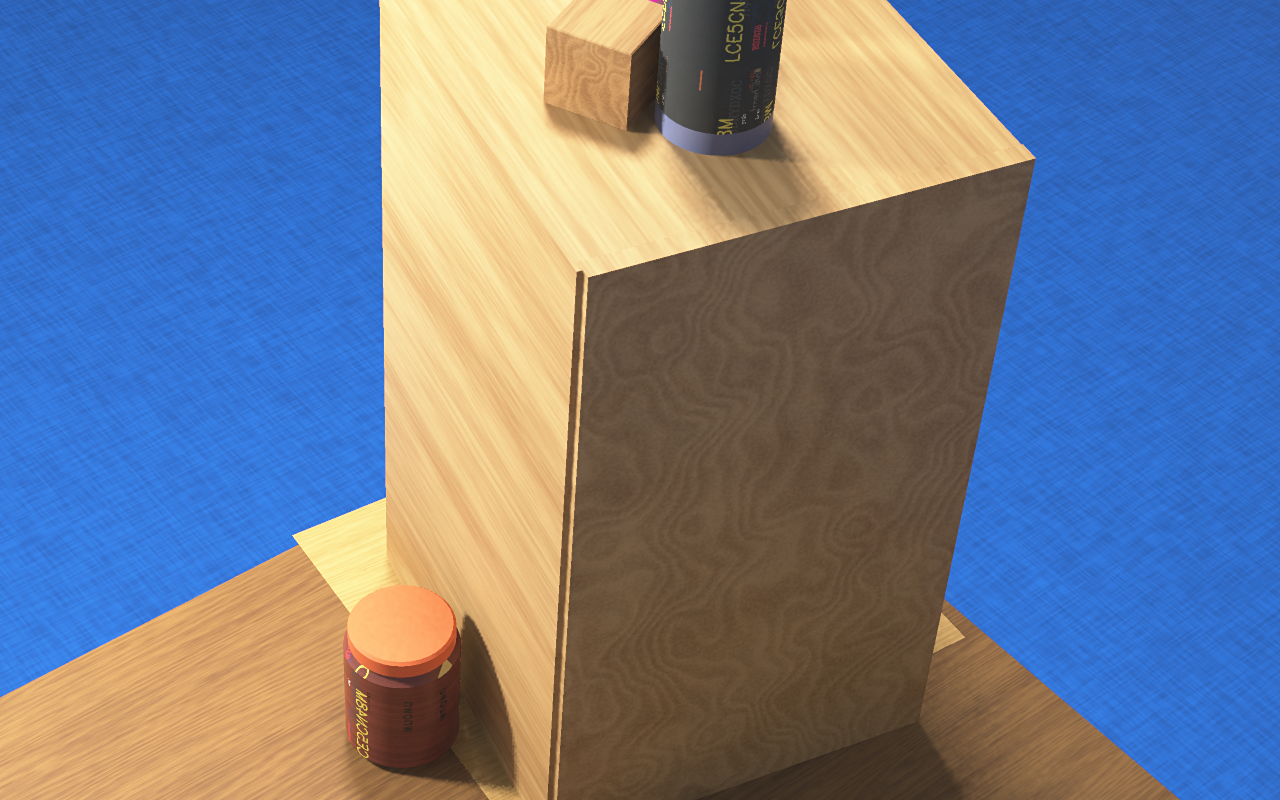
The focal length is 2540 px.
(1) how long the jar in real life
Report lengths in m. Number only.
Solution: 0.12
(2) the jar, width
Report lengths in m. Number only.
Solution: 0.08
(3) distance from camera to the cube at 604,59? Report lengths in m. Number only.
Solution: 1.41
